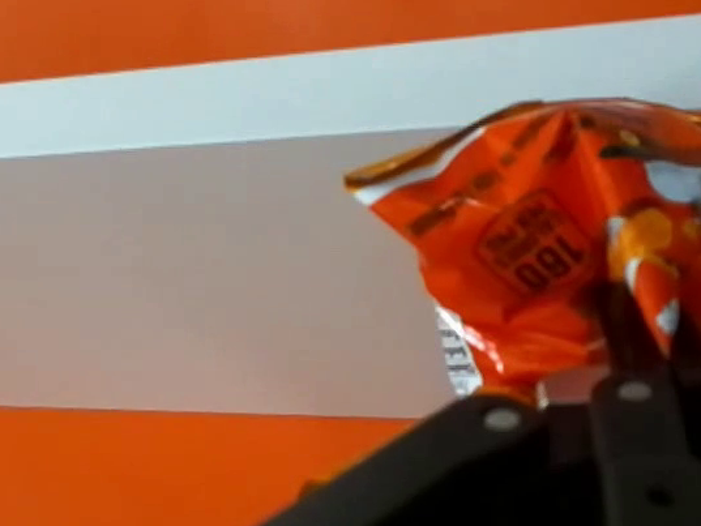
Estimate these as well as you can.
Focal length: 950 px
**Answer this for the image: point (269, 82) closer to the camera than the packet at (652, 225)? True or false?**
false

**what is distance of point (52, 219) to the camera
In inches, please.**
11.4 in

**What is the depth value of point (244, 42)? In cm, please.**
61.0 cm

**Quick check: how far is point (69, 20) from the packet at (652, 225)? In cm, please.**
61.1 cm

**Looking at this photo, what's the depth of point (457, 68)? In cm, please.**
21.8 cm

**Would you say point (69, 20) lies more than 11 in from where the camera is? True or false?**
true

